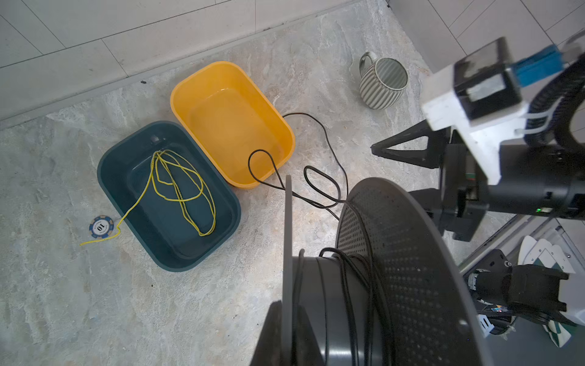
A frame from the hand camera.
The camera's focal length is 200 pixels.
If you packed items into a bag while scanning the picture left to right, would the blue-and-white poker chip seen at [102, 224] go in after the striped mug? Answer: No.
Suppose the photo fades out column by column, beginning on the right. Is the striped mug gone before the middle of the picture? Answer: Yes.
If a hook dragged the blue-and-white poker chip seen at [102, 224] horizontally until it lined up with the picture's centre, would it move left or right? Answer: Right.
